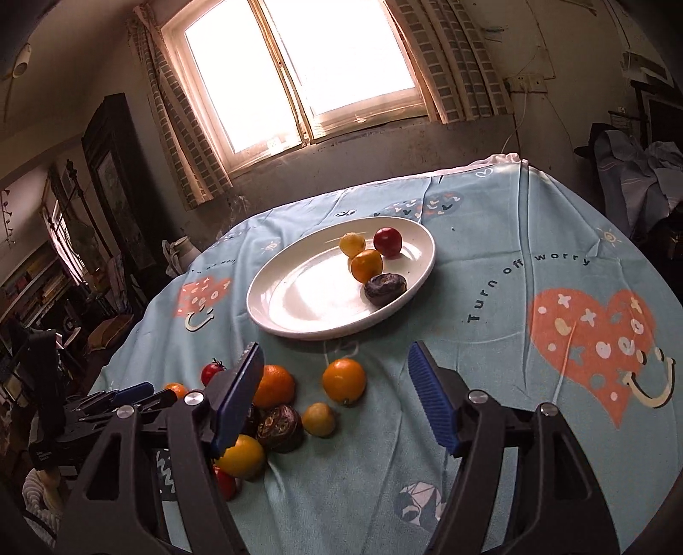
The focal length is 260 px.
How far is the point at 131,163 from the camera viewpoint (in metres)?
1.159

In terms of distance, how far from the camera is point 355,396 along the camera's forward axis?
0.191 m

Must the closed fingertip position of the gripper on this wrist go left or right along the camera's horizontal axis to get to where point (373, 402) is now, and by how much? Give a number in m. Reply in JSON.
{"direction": "right", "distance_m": 0.027}

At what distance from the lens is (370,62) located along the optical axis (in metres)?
0.817

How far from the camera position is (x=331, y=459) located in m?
0.162

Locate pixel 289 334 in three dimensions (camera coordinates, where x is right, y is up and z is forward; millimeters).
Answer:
(-48, -54, 251)

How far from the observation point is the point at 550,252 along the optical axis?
0.227 metres

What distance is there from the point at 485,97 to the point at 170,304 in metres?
1.135

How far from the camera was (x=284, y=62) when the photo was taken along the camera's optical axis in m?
0.840

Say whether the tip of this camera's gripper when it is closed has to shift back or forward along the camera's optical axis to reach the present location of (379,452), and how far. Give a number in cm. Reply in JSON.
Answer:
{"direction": "forward", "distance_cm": 2.6}

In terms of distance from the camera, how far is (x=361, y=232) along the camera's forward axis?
419mm

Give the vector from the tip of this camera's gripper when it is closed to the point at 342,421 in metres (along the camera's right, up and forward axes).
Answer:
(0.002, -0.077, 0.059)

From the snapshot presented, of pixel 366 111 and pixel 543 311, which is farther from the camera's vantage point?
pixel 366 111

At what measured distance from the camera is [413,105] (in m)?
0.874

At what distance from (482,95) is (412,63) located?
276 millimetres

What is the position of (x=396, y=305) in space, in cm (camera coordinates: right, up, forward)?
(5.3, -2.5, 23.7)

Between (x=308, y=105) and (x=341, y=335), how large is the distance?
1.093 m

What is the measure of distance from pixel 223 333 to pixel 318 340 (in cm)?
15.8

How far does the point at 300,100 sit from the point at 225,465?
47.56 inches

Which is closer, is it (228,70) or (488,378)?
(488,378)

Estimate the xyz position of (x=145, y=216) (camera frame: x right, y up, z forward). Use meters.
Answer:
(-1.218, 0.392, 1.299)

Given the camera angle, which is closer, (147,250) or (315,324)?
(315,324)

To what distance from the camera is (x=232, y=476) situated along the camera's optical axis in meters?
0.148

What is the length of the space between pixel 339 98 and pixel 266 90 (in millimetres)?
359

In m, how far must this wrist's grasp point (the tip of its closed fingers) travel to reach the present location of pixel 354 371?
0.080

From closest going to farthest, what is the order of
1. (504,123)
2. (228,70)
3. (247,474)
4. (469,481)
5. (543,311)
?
(469,481), (247,474), (543,311), (504,123), (228,70)

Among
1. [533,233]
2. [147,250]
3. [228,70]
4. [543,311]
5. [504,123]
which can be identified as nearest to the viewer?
[543,311]
